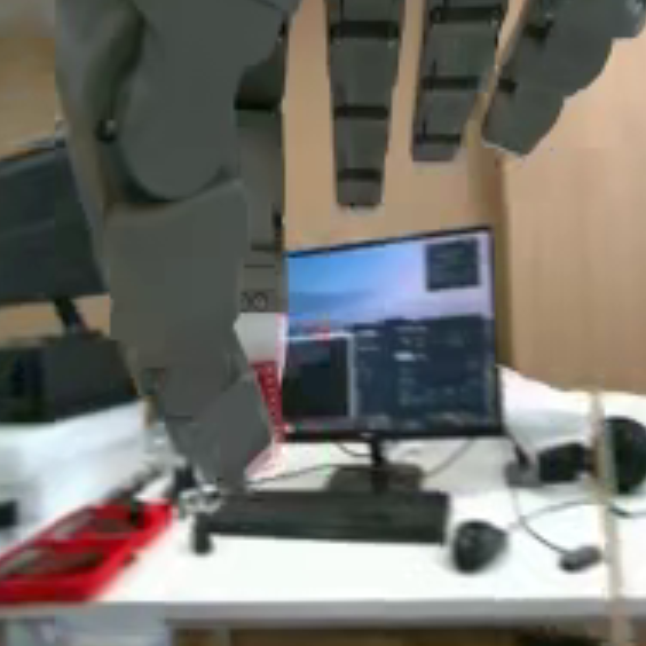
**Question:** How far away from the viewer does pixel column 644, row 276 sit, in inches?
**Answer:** 97.2 in

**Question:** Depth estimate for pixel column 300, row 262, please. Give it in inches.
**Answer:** 43.0 in

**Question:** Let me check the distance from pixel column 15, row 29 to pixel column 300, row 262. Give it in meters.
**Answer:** 3.198 m

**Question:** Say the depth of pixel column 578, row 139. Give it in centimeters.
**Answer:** 251.4 cm

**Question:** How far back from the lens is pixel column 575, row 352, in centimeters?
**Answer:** 252.9 cm

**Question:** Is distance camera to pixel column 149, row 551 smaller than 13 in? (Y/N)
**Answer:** N

